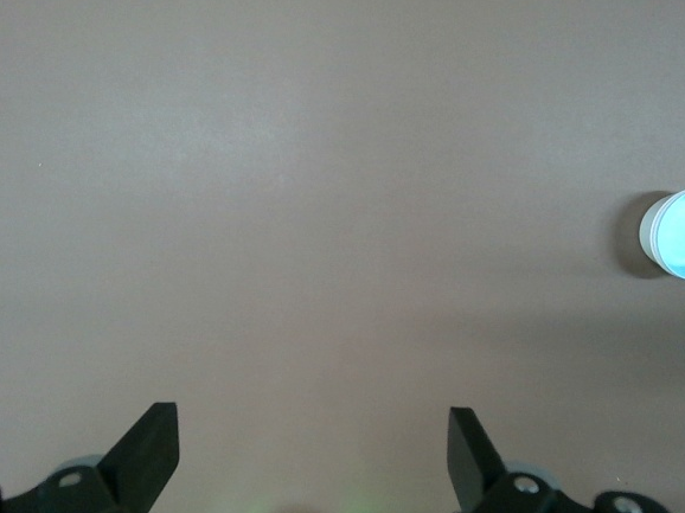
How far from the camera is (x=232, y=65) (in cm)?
62.1

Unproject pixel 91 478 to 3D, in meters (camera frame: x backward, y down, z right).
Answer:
(-0.107, 0.052, -0.059)

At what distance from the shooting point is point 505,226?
63.6 cm

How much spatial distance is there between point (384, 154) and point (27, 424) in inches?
27.14

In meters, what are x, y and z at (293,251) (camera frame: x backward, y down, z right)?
(-0.654, -0.007, -0.070)

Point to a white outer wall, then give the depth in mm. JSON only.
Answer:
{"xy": [646, 235], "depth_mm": 602}

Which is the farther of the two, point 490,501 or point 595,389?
point 595,389

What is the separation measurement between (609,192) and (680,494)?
468mm

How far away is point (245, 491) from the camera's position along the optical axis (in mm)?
714

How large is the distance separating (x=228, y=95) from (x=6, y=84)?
31.5cm

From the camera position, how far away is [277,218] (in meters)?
0.648

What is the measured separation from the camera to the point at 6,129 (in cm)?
64.8

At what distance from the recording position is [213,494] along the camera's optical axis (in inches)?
28.26

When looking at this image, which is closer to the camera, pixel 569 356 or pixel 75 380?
pixel 569 356

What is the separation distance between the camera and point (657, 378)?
65.5cm

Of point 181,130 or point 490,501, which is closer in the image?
point 490,501

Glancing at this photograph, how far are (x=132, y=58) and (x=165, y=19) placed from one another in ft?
0.229

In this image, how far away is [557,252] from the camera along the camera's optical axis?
637mm
